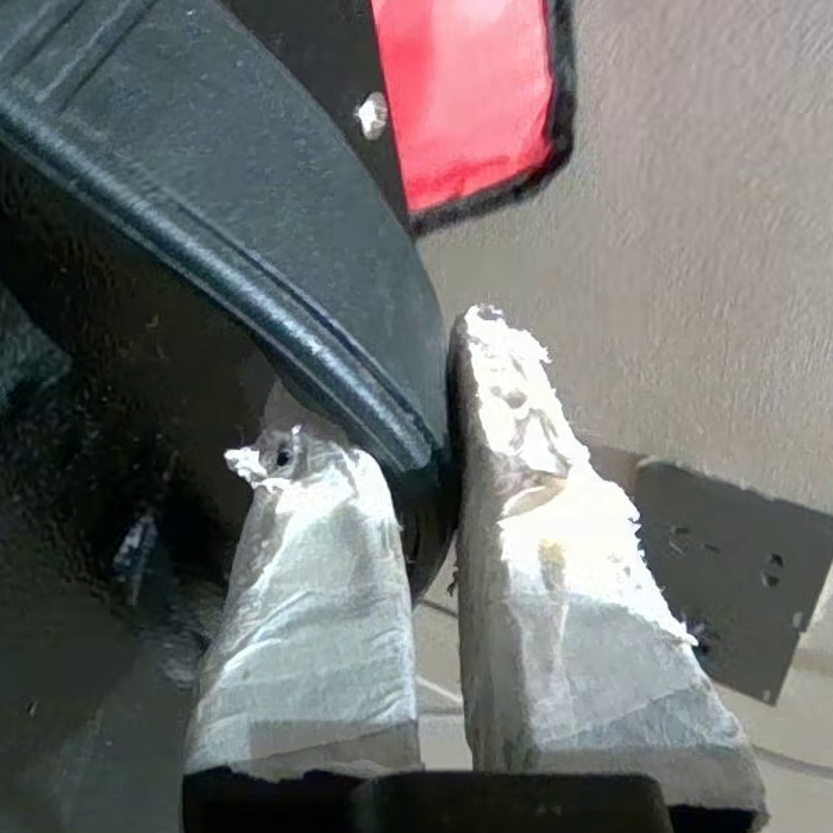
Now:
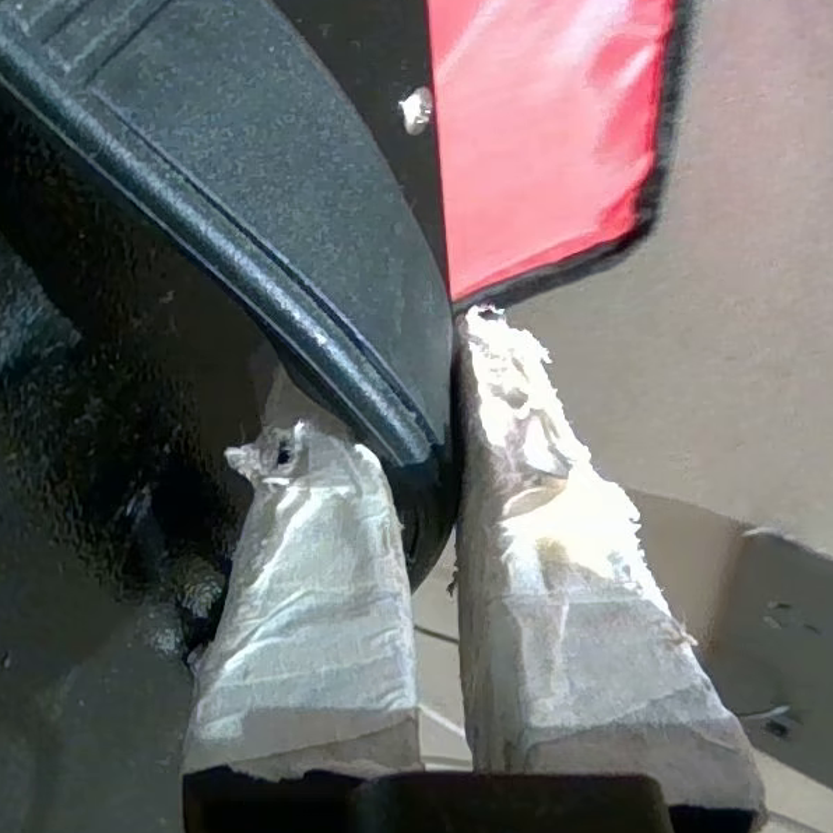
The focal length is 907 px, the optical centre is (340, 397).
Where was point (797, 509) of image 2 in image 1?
[679, 435]
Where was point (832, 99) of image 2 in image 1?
[640, 37]
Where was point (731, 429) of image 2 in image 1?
[607, 365]
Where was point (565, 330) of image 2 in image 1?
[442, 284]
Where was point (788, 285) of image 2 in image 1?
[633, 221]
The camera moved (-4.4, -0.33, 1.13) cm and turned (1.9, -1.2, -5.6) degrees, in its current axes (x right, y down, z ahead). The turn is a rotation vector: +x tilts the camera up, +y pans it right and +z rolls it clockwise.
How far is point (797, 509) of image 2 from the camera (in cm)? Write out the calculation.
Match in image 1: (679, 435)
Lens distortion: small
With the camera's turn undone = (679, 435) rotated by (-1.9, 1.2, 5.6) degrees = (695, 500)
Parallax in x = 695 - 797 = -102 px
Pixels from centre = 695 - 340 = 355 px
Depth = (focal length · move right - pixels from centre · move ahead) / parallax = (907 · (-4.4) - 355 · 1.13) / (-102) = (-3990.8 - 401.15) / (-102) = -4391.95 / (-102) = 43.1 cm
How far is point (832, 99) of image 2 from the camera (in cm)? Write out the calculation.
Match in image 1: (640, 37)
Lens distortion: small
With the camera's turn undone = (640, 37) rotated by (-1.9, 1.2, 5.6) degrees = (690, 100)
Parallax in x = 690 - 832 = -142 px
Pixels from centre = 690 - 340 = 350 px
Depth = (focal length · move right - pixels from centre · move ahead) / parallax = (907 · (-4.4) - 350 · 1.13) / (-142) = (-3990.8 - 395.5) / (-142) = -4386.3 / (-142) = 30.9 cm
